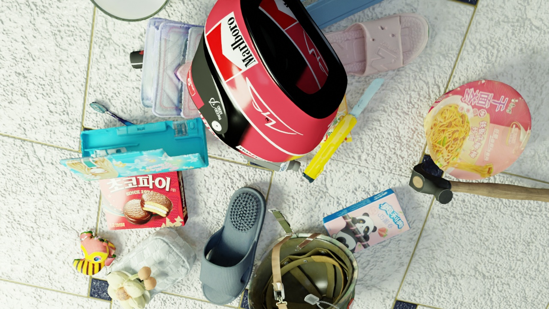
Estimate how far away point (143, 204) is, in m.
0.763
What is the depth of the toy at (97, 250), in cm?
81.4
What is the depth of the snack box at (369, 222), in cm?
79.5
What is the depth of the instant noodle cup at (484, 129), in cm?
71.8
